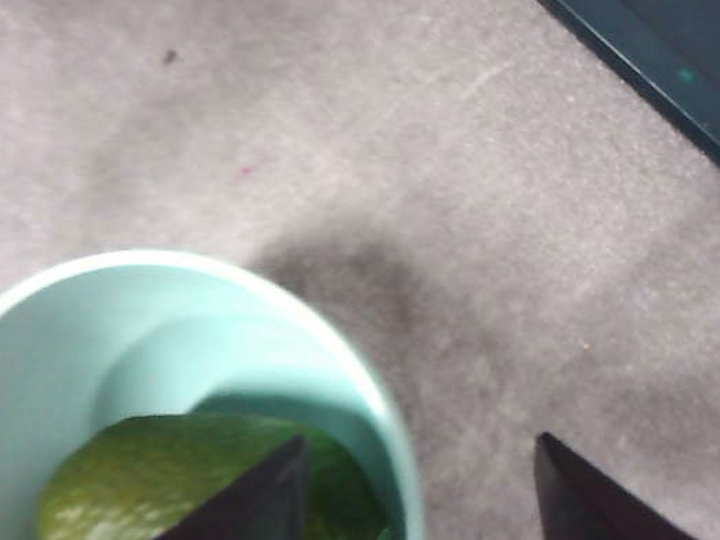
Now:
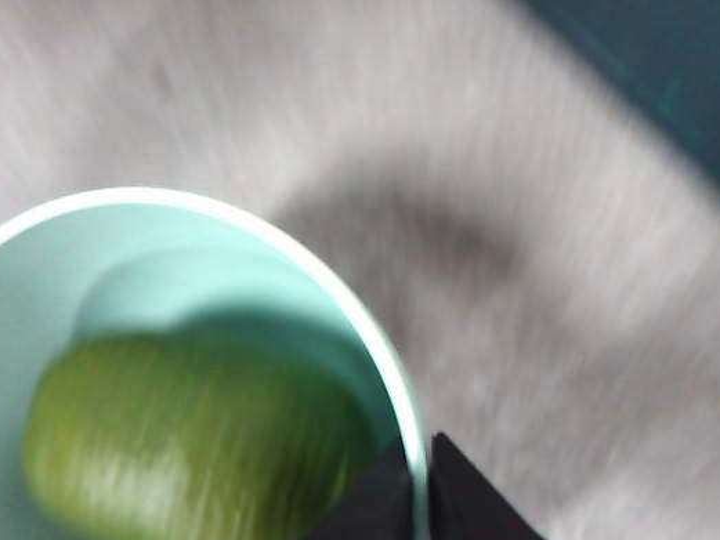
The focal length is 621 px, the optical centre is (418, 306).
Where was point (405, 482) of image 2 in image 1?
on the gripper
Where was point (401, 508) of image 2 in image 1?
on the gripper
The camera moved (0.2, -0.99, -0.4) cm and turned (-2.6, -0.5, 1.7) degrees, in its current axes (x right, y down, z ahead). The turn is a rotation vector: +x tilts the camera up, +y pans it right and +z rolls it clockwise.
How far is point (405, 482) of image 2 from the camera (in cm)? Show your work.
Match in image 1: it moves with the camera, so can't triangulate
Depth by eye ≈ 10.1 cm
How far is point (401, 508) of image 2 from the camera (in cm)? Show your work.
Match in image 1: it moves with the camera, so can't triangulate
Depth by eye ≈ 9.7 cm
